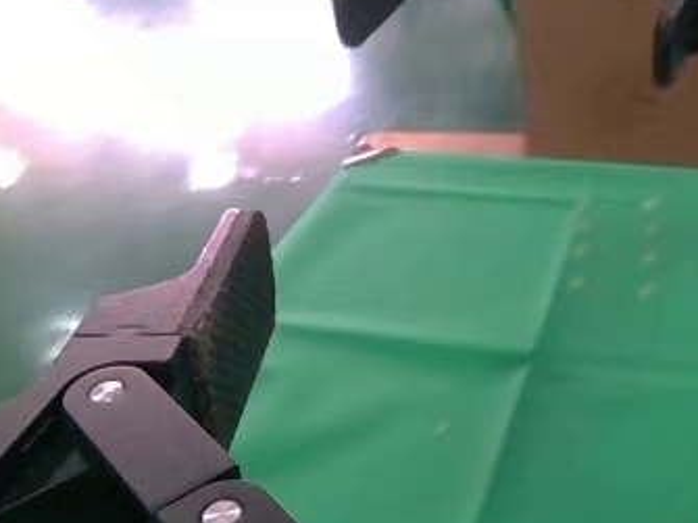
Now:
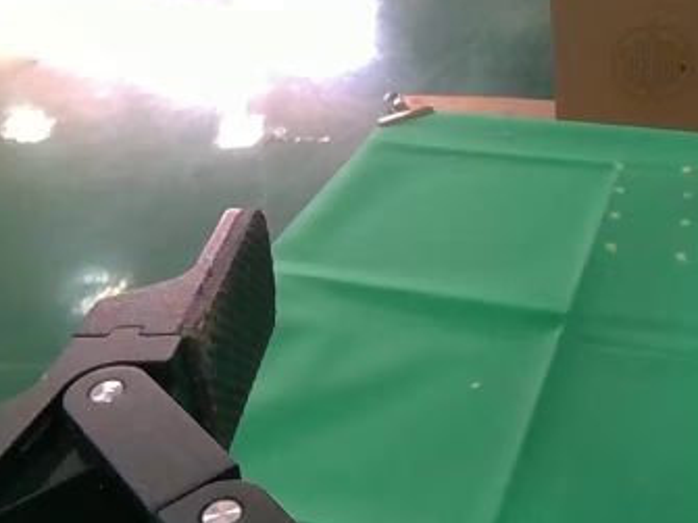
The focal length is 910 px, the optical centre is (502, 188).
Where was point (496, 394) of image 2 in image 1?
[464, 435]
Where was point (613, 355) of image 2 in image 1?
[579, 391]
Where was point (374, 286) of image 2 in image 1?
[341, 329]
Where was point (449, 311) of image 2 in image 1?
[416, 352]
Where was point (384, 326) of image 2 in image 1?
[351, 369]
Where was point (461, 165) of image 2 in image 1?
[427, 205]
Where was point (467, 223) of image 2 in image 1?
[434, 263]
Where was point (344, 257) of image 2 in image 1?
[311, 300]
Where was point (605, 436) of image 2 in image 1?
[572, 473]
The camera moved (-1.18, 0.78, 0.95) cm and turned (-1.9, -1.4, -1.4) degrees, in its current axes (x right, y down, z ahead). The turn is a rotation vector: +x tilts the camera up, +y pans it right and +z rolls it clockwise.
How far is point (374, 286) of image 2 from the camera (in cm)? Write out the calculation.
In image 1: (341, 329)
Lens distortion: small
Without the rotation = (341, 329) rotated by (1.9, 1.4, 1.4) degrees = (362, 294)
Disparity in x = 362 - 374 = -12 px
Pixels from centre = 362 - 502 = -140 px
Depth = (focal length · move right - pixels from centre · move ahead) / disparity = (910 · (-1.18) - (-140) · 0.95) / (-12) = (-1073.8 - (-133)) / (-12) = -940.8 / (-12) = 78.4 cm
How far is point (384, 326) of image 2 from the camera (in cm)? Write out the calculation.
In image 1: (351, 369)
Lens distortion: small
Without the rotation = (351, 369) rotated by (1.9, 1.4, 1.4) degrees = (371, 334)
Disparity in x = 371 - 384 = -13 px
Pixels from centre = 371 - 502 = -131 px
Depth = (focal length · move right - pixels from centre · move ahead) / disparity = (910 · (-1.18) - (-131) · 0.95) / (-13) = (-1073.8 - (-124.45)) / (-13) = -949.35 / (-13) = 73.0 cm
